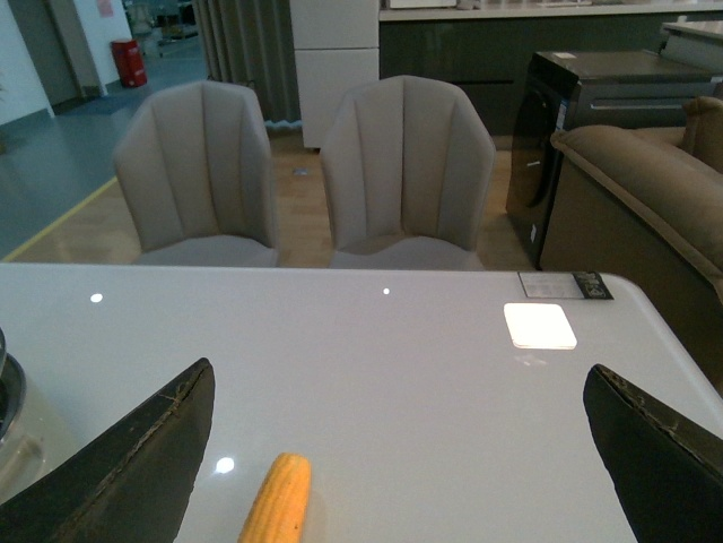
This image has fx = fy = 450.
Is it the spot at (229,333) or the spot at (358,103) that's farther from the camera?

The spot at (358,103).

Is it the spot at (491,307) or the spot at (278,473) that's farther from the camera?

The spot at (491,307).

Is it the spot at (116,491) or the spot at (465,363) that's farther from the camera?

The spot at (465,363).

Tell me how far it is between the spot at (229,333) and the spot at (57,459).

About 0.291 m.

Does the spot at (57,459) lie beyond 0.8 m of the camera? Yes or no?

No.

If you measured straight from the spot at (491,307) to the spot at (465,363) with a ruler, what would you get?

About 0.135 m.

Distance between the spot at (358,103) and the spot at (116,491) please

About 1.157 m.

